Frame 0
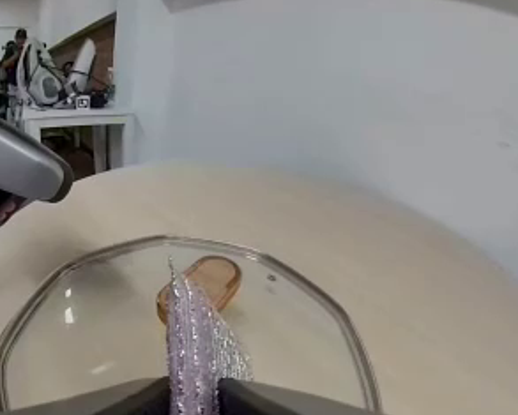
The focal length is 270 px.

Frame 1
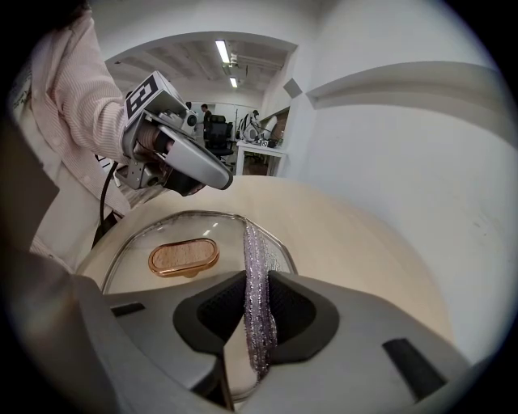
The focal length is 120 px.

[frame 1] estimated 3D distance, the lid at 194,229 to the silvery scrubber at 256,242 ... 17.0 centimeters
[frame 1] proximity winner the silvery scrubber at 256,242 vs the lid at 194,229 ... the silvery scrubber
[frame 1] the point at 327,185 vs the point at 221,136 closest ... the point at 327,185
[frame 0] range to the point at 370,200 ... 73.1 centimeters
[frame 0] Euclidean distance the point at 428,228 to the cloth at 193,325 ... 72.5 centimeters
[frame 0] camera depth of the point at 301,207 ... 54.3 centimeters
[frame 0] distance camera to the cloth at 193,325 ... 10.1 centimeters
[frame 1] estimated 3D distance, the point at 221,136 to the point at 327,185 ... 252.0 centimeters
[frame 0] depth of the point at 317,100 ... 89.4 centimeters
